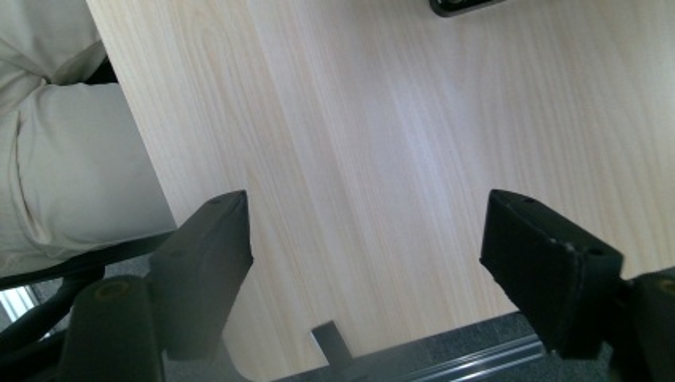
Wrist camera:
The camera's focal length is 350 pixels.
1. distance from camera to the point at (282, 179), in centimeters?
26.9 cm.
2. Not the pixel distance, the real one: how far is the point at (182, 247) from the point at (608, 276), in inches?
3.3 in.
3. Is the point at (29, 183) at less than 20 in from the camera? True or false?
True.
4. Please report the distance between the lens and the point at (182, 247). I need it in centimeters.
7.0 cm.
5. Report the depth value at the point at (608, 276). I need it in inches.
2.5 in.
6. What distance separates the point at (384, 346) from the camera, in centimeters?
29.5 cm.
